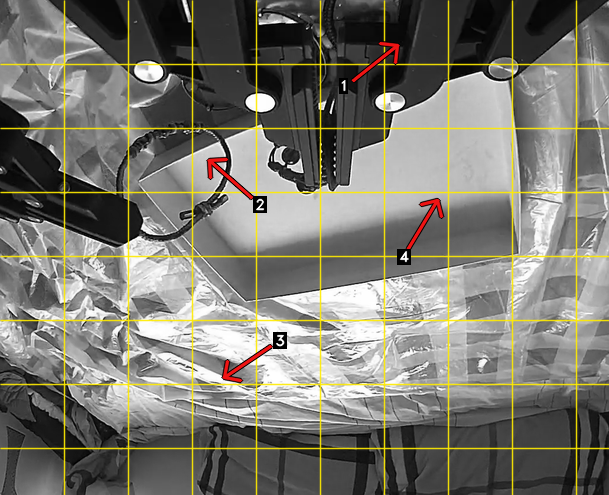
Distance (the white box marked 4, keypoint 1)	10.1 inches
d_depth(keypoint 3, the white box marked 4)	15.0 inches
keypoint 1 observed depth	2.6 inches
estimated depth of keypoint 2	12.2 inches
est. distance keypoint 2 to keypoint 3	20.0 inches
